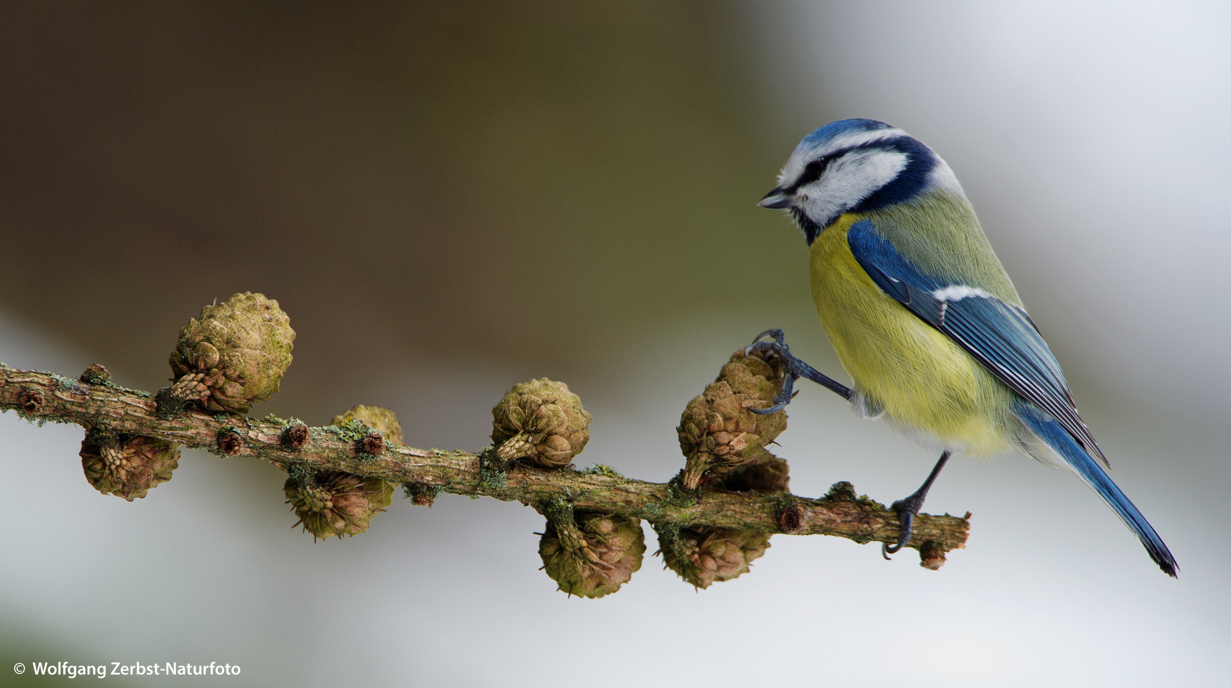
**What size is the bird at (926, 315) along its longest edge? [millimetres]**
110 mm

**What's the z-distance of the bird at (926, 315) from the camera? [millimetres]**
185 mm

